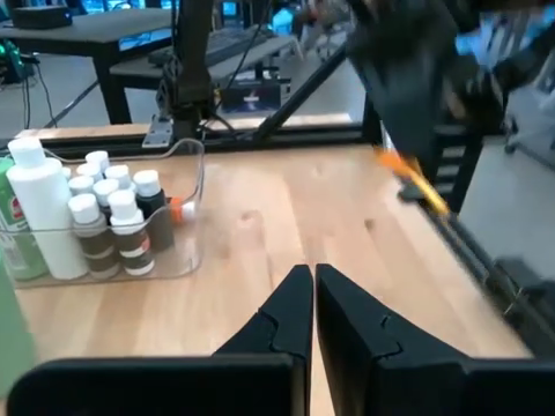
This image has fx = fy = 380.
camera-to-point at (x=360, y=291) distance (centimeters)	9
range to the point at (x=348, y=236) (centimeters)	51
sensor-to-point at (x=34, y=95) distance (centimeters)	366
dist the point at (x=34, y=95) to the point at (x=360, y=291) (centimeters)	446
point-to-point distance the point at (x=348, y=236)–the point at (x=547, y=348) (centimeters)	24
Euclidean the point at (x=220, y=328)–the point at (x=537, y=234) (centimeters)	205
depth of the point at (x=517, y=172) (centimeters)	241
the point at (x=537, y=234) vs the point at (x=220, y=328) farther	point at (x=537, y=234)
